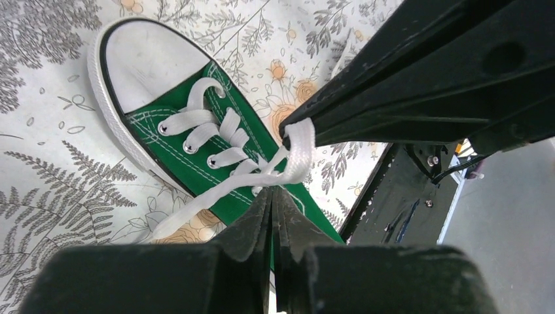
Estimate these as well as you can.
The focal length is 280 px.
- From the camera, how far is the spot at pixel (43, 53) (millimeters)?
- 183 mm from the camera.
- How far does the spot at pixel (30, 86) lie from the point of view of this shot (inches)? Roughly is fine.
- Maybe 7 in.
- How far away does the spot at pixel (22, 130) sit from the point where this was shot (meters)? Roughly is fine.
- Around 0.17 m.
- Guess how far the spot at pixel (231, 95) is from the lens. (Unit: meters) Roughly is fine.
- It's 0.21 m away.
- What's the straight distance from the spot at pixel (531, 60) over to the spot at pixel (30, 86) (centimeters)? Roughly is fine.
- Estimated: 24 cm.
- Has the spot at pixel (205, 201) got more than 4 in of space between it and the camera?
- yes
